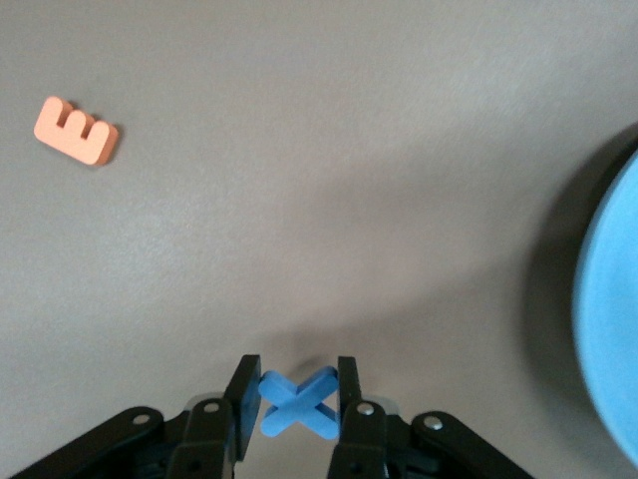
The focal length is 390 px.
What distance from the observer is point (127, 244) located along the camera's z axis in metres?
0.183

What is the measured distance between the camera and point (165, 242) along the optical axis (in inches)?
7.18

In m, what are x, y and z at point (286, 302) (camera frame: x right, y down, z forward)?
(-0.017, 0.028, 0.184)

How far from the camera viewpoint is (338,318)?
0.184 meters

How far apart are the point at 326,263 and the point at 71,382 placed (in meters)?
0.140

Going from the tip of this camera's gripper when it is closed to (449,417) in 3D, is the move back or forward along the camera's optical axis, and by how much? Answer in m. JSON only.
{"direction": "back", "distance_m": 0.053}

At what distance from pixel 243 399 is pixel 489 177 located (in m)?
0.141

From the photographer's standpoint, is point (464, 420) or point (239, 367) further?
point (464, 420)

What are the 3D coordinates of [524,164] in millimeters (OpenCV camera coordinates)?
(93, -36, 176)

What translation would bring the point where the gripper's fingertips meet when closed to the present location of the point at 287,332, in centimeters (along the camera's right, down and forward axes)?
(-0.6, -2.0, 2.1)

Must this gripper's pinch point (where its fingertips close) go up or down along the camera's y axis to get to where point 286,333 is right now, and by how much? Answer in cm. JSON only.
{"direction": "up", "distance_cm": 1.9}

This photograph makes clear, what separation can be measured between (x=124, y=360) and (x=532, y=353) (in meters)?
0.199

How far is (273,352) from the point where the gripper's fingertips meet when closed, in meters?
0.028

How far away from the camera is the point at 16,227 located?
18.3 centimetres

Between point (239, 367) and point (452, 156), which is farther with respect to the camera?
point (452, 156)

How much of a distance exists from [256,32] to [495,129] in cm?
11.7

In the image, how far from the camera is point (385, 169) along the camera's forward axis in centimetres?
17.7

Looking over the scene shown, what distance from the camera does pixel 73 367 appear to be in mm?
189

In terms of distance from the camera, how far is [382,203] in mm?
179

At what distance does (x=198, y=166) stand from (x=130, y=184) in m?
0.034

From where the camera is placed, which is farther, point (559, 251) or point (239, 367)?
point (559, 251)

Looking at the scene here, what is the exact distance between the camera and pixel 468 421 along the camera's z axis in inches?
7.40

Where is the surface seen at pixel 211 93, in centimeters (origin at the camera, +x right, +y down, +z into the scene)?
(-5.0, -6.9, 17.5)

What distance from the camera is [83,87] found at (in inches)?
6.94

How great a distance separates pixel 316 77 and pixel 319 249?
0.078m
